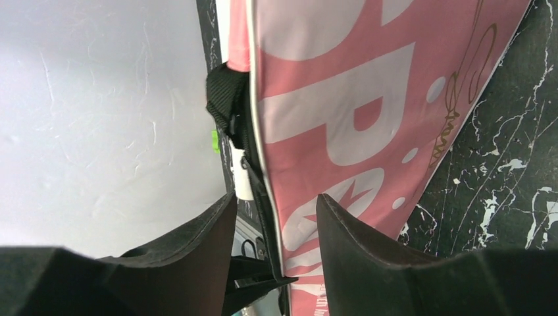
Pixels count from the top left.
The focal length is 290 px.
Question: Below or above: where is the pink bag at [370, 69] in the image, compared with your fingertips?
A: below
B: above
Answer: B

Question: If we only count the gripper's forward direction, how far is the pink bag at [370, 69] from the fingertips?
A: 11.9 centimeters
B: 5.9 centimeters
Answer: B

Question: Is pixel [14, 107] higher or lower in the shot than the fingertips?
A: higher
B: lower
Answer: A

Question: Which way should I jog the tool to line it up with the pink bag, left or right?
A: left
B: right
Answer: B

